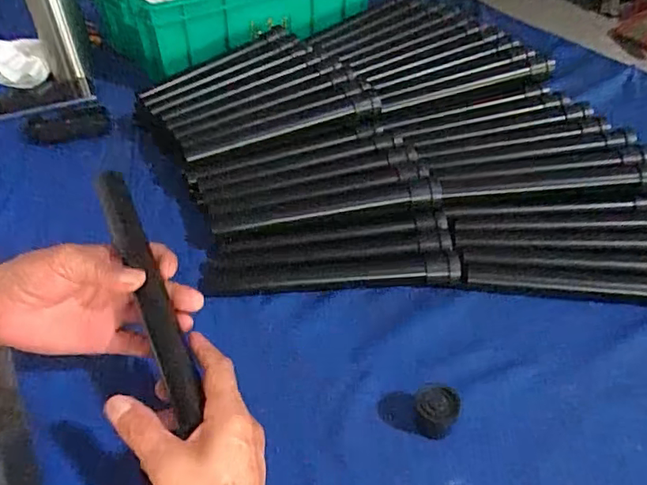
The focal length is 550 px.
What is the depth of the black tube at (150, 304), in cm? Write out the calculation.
Edge pixels: (108, 170), (197, 427)
True size: about 20.3 cm
Apparent size = sqrt((197 - 108)^2 + (427 - 170)^2) = 272 px
Depth = focal length * true size / apparent size = 550 * 20.3 / 272 = 41.0 cm
